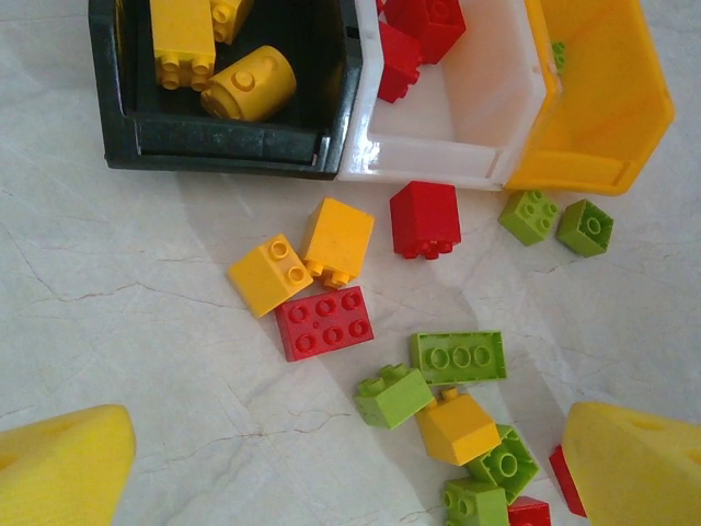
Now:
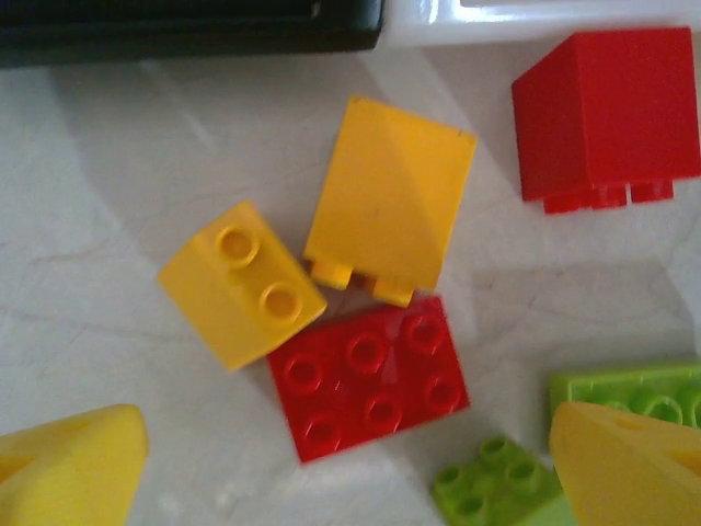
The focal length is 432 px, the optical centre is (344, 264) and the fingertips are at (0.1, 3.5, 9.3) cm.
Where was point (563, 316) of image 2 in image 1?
[416, 310]
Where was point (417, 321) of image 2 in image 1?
[350, 294]
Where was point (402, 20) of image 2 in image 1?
[345, 170]
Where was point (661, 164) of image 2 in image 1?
[446, 234]
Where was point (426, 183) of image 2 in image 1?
[354, 232]
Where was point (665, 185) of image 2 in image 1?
[450, 244]
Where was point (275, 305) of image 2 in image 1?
[294, 275]
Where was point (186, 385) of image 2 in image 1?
[230, 330]
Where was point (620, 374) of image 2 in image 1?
[441, 332]
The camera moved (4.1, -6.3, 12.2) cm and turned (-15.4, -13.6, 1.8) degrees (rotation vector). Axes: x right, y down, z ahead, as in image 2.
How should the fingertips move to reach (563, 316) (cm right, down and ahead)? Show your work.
Same point in image 1: (416, 310)
Lens distortion: small
With the camera's turn undone = (416, 310) rotated by (15.4, 13.6, -1.8) degrees = (529, 187)
Shift in y = 187 - 316 = -129 px
Pixels from centre = 187 - 264 = -77 px
Depth = (focal length * move down - pixels from centre * move ahead) / shift = (432 * (-6.3) - (-77) * 12.2) / (-129) = (-2721.6 - (-939.4)) / (-129) = -1782.2 / (-129) = 13.8 cm
Right of the camera = (x - centre x) * depth / focal length = (563 - 344) * 13.8 / 432 = 7.0 cm
Down from the camera = (y - centre y) * depth / focal length = (316 - 264) * 13.8 / 432 = 1.7 cm
From the fingertips = (right, down, depth) - fingertips = (7.0, 1.7, 13.8) - (0.1, 3.5, 9.3) = (6.9, -1.8, 4.5) cm
If I closed now, would that point be between the fingertips? no
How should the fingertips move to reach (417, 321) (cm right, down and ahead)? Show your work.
Same point in image 1: (350, 294)
Lens distortion: small
With the camera's turn undone = (350, 294) rotated by (15.4, 13.6, -1.8) degrees = (456, 173)
Shift in y = 173 - 321 = -148 px
Pixels from centre = 173 - 264 = -91 px
Depth = (focal length * move down - pixels from centre * move ahead) / shift = (432 * (-6.3) - (-91) * 12.2) / (-148) = (-2721.6 - (-1110.2)) / (-148) = -1611.4 / (-148) = 10.9 cm
Right of the camera = (x - centre x) * depth / focal length = (417 - 344) * 10.9 / 432 = 1.8 cm
Down from the camera = (y - centre y) * depth / focal length = (321 - 264) * 10.9 / 432 = 1.4 cm
From the fingertips = (right, down, depth) - fingertips = (1.8, 1.4, 10.9) - (0.1, 3.5, 9.3) = (1.7, -2.1, 1.6) cm
If I closed now, would that point be between the fingertips? no
